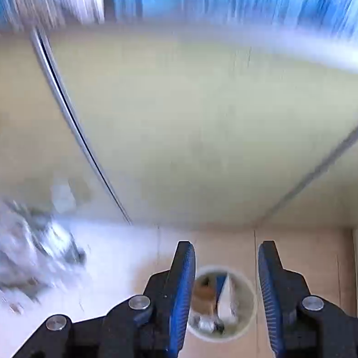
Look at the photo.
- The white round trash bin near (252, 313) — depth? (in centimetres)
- 61.1 centimeters
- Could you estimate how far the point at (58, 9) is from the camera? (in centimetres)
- 14.0 centimeters
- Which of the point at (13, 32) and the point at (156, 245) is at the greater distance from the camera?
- the point at (156, 245)
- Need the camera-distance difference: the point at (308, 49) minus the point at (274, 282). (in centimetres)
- 8.3 centimeters
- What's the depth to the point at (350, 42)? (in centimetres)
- 14.9 centimeters
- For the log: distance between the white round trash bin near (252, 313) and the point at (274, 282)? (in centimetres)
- 61.7 centimeters
